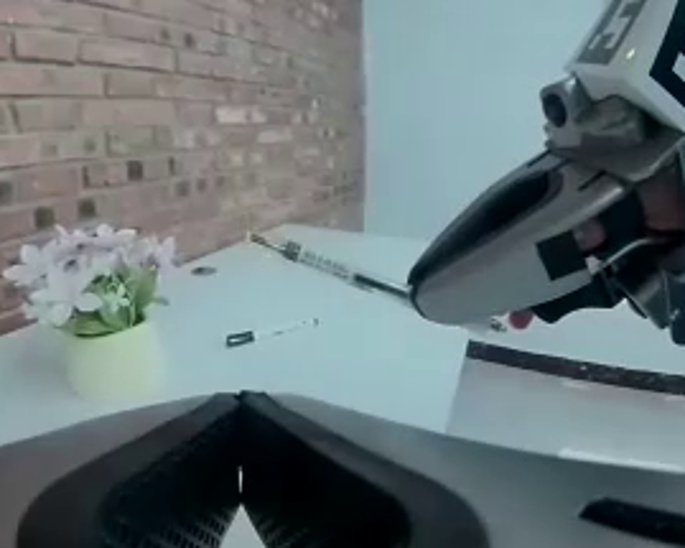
Behind pixel (558, 166), at a greater camera distance, sits pixel (105, 14), by 34.5 centimeters.
Behind pixel (459, 363), at a greater camera distance, sits pixel (454, 414), by 102.0 centimeters.
Behind pixel (174, 192), at a greater camera distance, sits pixel (541, 342), by 102.1 centimeters.
Pixel (263, 375) appears at a camera distance of 50.8 centimeters.
Taking depth into account, pixel (454, 414) and pixel (263, 375) are 129.0 centimeters apart.
